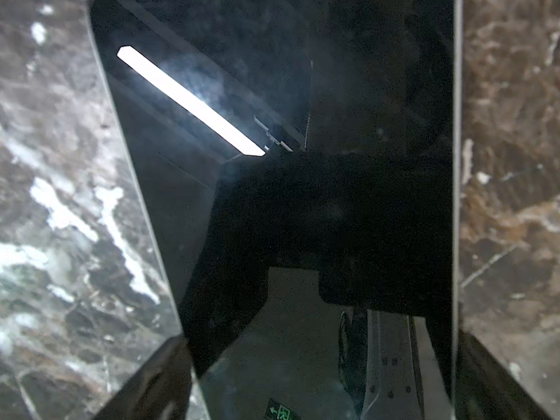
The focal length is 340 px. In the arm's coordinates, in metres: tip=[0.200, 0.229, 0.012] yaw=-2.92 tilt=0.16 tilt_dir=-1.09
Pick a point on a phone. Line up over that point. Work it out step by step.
Phone: at (282, 122)
Spot straight below the gripper: (318, 349)
Error right in the picture ~ -0.008 m
Error up in the picture ~ 0.061 m
Picture right, in the arm's axes = (cos(yaw), sin(yaw)) = (cos(-2.92), sin(-2.92)) = (-0.976, -0.220)
Picture up, in the arm's axes = (-sin(yaw), cos(yaw)) = (0.220, -0.976)
Move = error right * picture right + error up * picture up = -0.008 * (-0.976, -0.220) + 0.061 * (0.220, -0.976) = (0.021, -0.058) m
Target = tip + move = (0.200, 0.229) + (0.021, -0.058) = (0.221, 0.171) m
Distance to move = sqrt(0.021**2 + (-0.058)**2) = 0.062 m
Lined up to begin with (within 0.02 m)? 0.062 >= 0.02, so no
